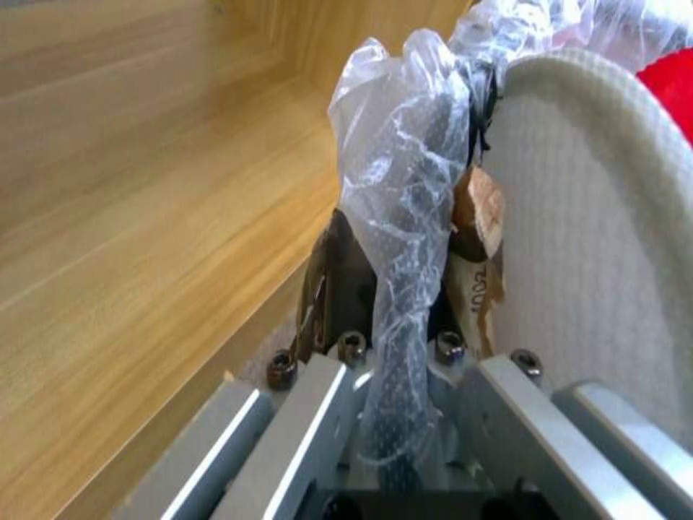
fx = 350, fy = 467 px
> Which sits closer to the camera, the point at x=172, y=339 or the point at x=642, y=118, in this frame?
the point at x=642, y=118
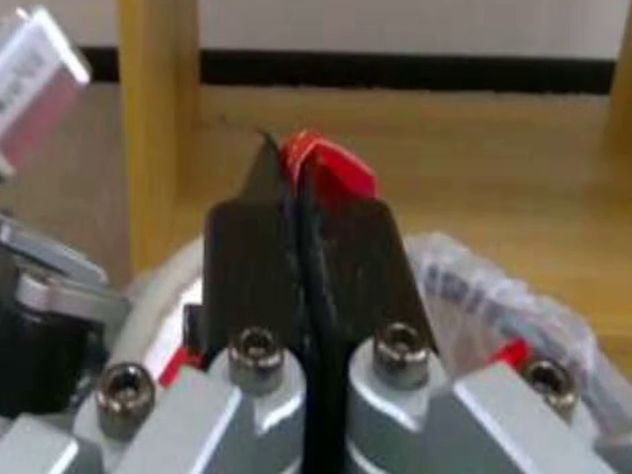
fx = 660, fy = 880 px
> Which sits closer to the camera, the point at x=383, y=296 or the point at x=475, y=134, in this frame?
the point at x=383, y=296
